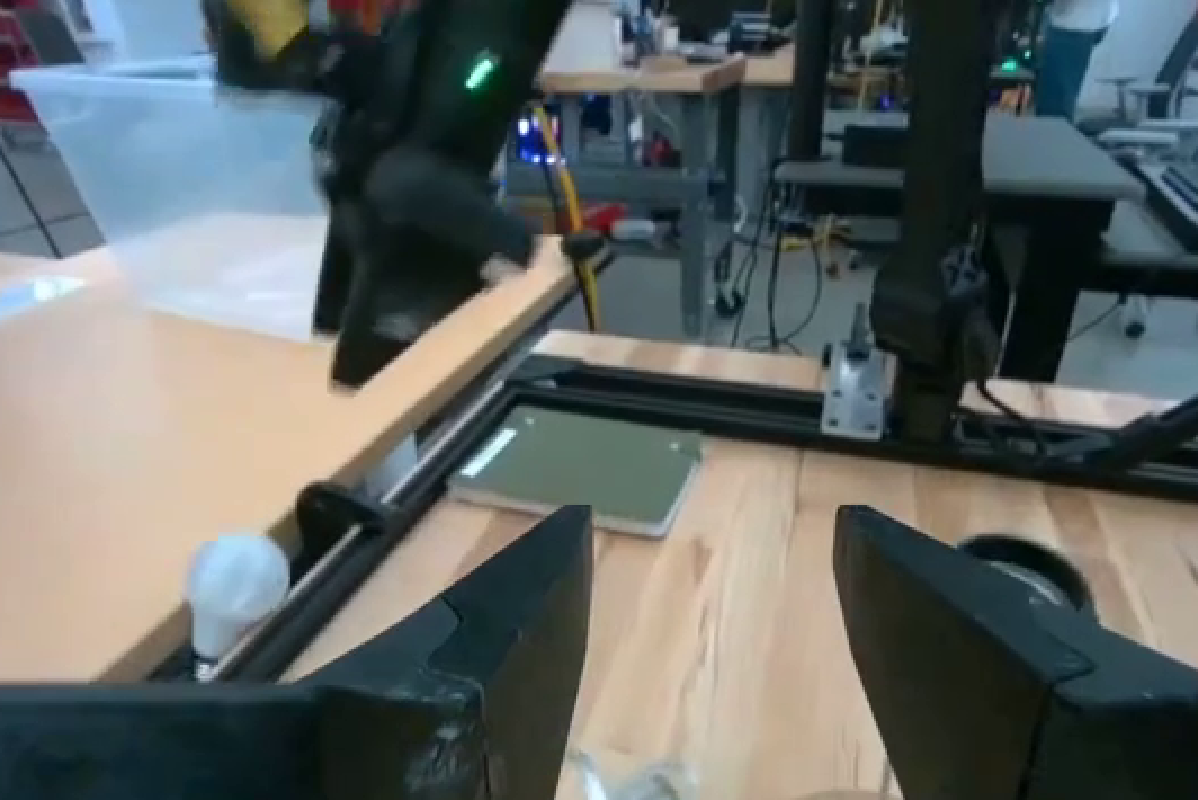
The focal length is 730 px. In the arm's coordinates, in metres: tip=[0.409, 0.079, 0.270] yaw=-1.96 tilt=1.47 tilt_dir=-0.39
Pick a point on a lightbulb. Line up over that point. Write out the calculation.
Lightbulb: at (237, 584)
Where the gripper would land: below the image
Gap right in the image: about -0.262 m
Gap up in the image: about 0.252 m
Image right, in the arm's axes = (cos(yaw), sin(yaw)) = (cos(-1.96), sin(-1.96)) = (-0.379, -0.925)
Image up, in the arm's axes = (-sin(yaw), cos(yaw)) = (0.925, -0.379)
Move = gap right * image right + gap up * image up = -0.262 * (-0.379, -0.925) + 0.252 * (0.925, -0.379) = (0.332, 0.147) m
Goal = tip + move = (0.409, 0.079) + (0.332, 0.147) = (0.741, 0.226) m
Distance to move = sqrt(0.332^2 + 0.147^2) = 0.363 m
Lined up before moving (within 0.02 m)? 0.363 >= 0.02, so no
